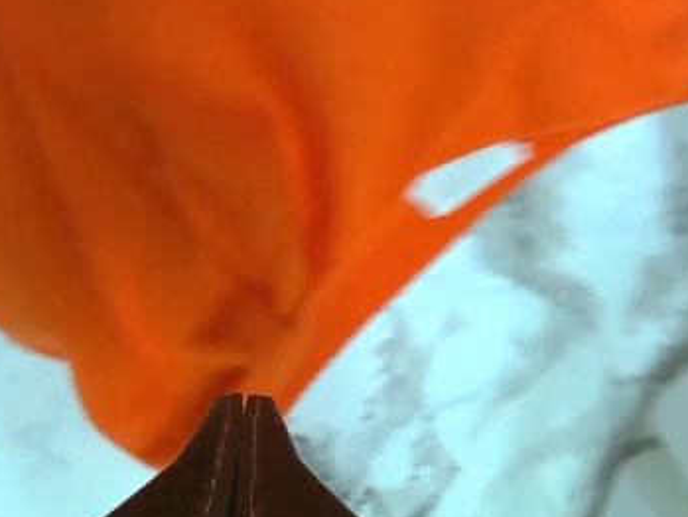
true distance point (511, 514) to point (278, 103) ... 0.213 m
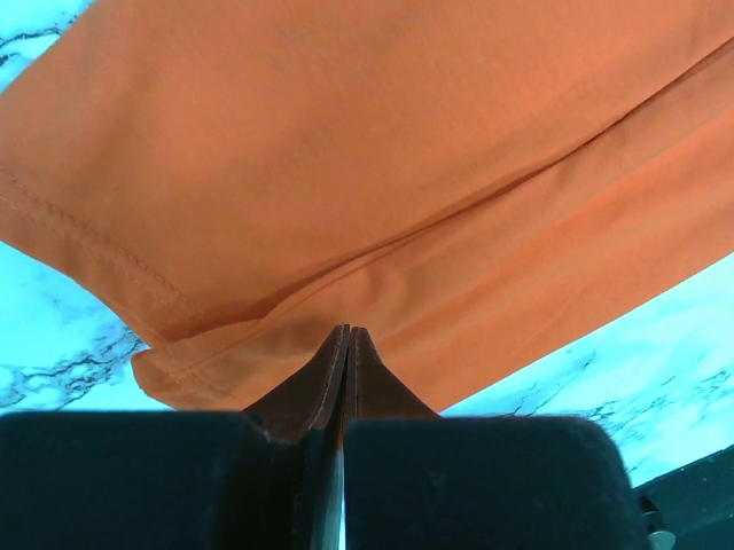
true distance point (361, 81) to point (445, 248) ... 0.067 m
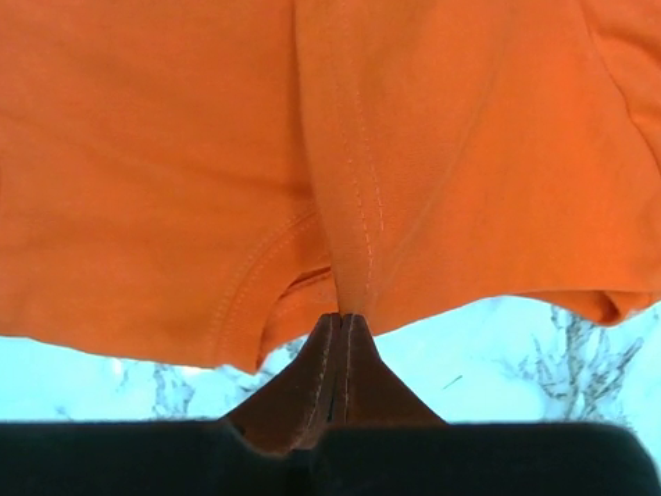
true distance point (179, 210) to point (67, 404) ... 0.114 m
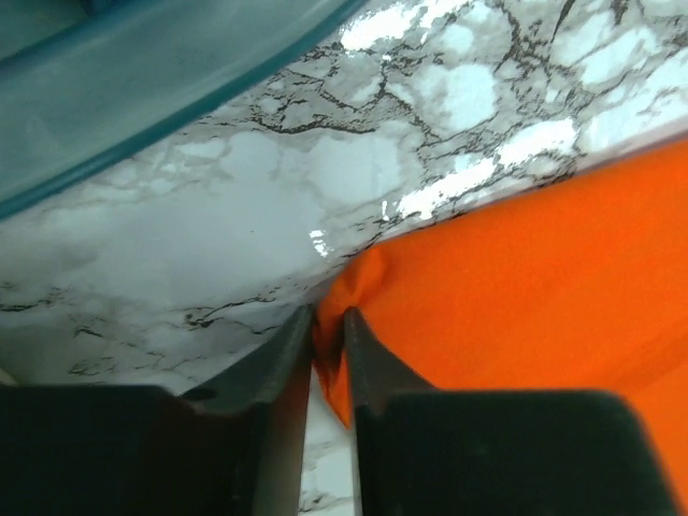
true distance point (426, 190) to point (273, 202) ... 0.054 m
